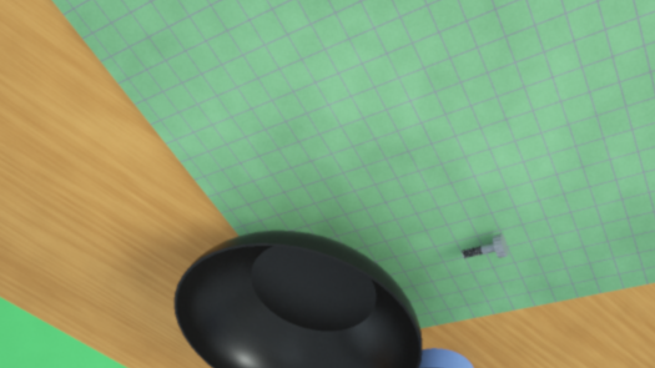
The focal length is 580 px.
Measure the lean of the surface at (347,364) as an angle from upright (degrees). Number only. 46
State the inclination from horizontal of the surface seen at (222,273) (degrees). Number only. 40
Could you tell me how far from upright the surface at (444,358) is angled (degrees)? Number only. 0
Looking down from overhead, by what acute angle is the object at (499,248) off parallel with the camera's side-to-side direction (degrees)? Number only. 29
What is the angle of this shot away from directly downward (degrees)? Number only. 39
